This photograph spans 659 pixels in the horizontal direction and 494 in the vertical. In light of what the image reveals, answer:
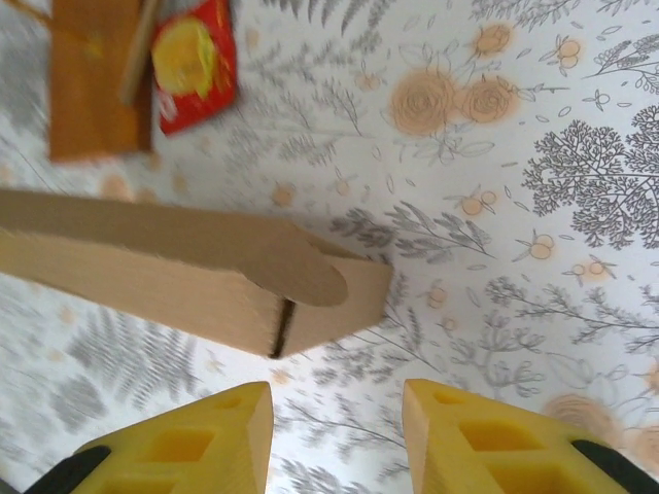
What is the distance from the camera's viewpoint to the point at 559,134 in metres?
0.237

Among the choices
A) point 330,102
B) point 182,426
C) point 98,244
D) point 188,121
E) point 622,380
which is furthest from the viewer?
point 188,121

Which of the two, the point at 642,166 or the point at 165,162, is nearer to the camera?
the point at 642,166

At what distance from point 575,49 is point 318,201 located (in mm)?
185

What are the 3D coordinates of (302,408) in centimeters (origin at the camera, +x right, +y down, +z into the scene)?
(-2.2, 11.8, 29.4)

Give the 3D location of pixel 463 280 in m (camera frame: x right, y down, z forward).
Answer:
(0.083, 0.021, 0.254)

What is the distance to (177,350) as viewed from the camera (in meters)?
0.340

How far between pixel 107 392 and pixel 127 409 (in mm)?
28

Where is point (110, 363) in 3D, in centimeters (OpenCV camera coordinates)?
(-20.6, 10.9, 36.9)

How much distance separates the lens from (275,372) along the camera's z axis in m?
0.303

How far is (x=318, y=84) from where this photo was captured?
0.980ft

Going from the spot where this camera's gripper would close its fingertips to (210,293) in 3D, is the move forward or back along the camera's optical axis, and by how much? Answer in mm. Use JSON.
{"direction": "forward", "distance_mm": 42}

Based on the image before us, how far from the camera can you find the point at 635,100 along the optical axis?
0.223 metres

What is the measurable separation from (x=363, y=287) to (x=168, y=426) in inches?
6.33

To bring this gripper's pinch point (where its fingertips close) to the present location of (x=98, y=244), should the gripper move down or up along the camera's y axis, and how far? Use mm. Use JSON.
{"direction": "up", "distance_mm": 36}

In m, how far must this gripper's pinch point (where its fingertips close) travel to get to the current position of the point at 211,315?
0.067

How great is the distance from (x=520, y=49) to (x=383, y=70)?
87 mm

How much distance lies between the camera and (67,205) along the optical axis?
195mm

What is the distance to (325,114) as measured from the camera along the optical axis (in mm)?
295

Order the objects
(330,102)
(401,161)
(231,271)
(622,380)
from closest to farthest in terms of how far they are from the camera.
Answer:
(231,271) → (622,380) → (401,161) → (330,102)

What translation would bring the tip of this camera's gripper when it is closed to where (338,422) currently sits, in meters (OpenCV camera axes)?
(0.003, 0.088, 0.189)

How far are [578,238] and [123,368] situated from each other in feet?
1.235

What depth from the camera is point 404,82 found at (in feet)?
0.899

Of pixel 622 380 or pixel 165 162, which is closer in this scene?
pixel 622 380

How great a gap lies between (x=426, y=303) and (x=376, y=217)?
0.219 feet

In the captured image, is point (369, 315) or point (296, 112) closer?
point (369, 315)

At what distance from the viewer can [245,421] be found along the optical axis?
0.071 m
